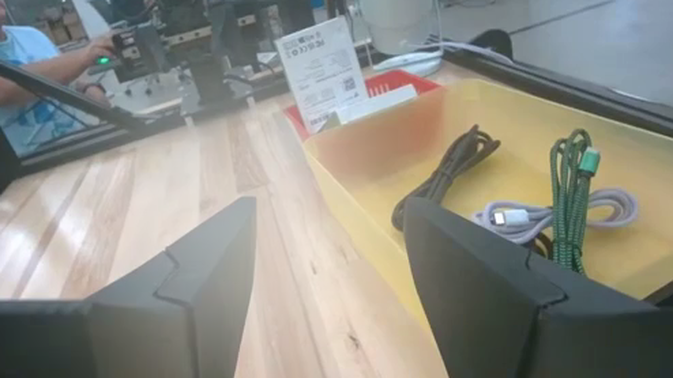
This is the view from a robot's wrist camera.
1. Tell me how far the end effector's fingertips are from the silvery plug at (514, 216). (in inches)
9
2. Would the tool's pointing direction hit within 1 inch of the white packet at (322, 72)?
no
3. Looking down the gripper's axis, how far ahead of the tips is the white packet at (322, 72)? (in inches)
16
